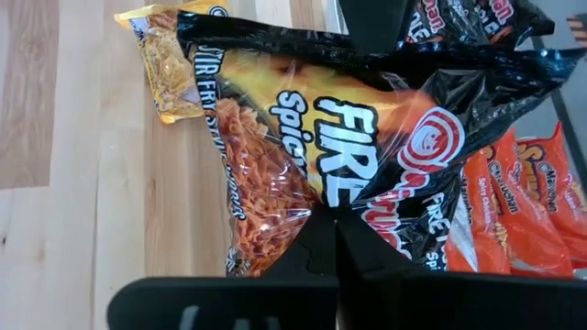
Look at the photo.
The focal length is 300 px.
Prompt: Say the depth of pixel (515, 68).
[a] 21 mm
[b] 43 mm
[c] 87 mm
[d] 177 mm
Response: c

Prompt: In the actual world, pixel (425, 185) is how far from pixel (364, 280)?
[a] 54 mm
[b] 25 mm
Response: a

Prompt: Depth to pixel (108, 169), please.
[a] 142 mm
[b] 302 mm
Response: b

